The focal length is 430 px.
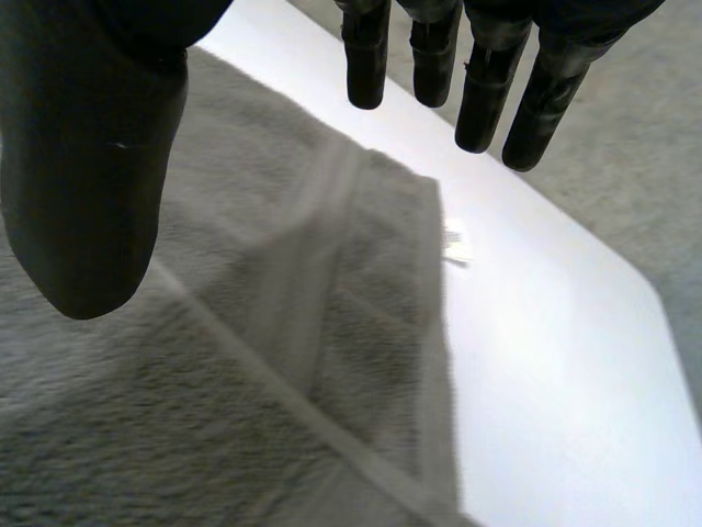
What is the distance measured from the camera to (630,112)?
48.3cm

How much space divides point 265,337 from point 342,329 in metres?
0.042

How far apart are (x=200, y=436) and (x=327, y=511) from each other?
0.166 feet

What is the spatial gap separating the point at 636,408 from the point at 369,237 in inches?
9.11

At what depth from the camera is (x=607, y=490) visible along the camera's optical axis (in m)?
0.234

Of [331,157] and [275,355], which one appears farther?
[331,157]

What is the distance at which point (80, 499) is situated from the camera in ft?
0.378

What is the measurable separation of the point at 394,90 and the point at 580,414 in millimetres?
427

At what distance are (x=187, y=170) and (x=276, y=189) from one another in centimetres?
5.3

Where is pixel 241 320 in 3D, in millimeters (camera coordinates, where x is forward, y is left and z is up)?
(182, 44, -25)

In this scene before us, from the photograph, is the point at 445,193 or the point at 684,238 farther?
the point at 684,238

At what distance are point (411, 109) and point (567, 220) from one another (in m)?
0.239

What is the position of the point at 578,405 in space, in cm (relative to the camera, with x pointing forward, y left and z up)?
(27.2, -14.7, -9.2)

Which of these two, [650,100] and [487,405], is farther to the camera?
[650,100]

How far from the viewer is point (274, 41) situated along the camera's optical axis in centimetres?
44.5

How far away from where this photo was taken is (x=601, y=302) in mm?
406

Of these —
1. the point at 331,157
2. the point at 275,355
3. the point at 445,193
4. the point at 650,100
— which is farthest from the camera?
the point at 650,100

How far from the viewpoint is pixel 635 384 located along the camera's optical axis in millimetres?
331

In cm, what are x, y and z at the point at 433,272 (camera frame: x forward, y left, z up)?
(28.5, -5.7, -0.9)

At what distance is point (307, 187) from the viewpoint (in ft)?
0.908

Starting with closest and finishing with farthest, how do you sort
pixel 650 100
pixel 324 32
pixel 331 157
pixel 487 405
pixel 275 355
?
pixel 275 355 → pixel 487 405 → pixel 331 157 → pixel 650 100 → pixel 324 32

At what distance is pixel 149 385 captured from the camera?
14.4 cm

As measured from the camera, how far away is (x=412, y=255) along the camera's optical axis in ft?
0.939
